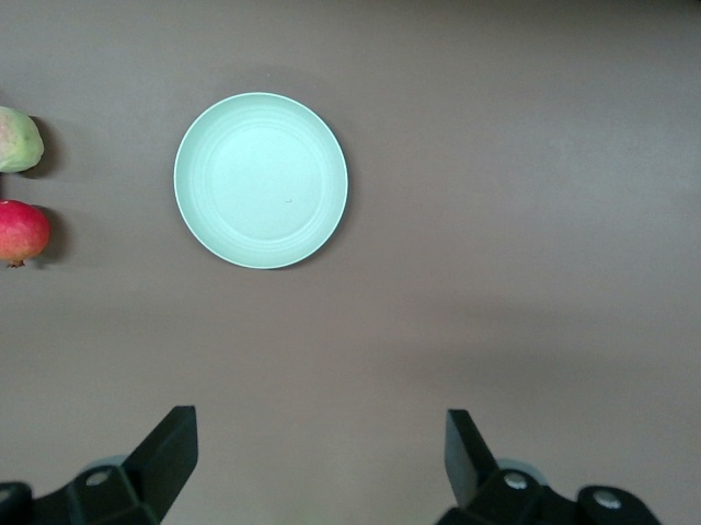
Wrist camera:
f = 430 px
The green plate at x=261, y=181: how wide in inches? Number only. 8.9
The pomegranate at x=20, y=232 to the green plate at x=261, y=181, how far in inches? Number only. 12.0
